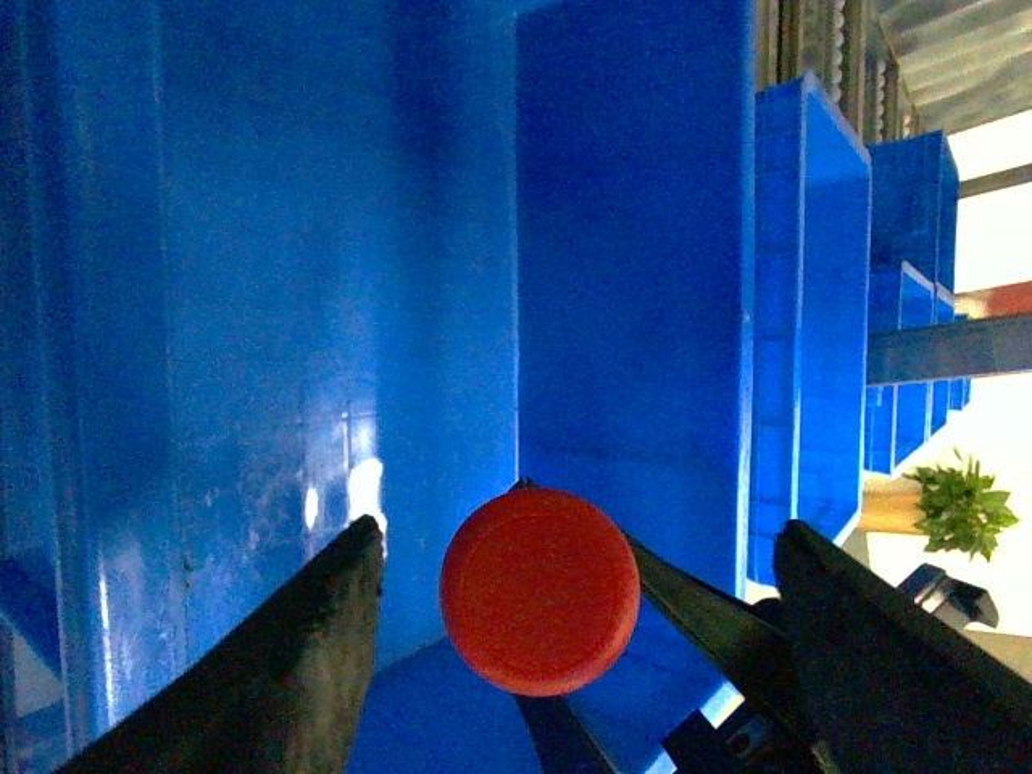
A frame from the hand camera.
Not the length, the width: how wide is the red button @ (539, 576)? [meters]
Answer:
roughly 0.038 m
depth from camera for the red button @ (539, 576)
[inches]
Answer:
roughly 4.8 in
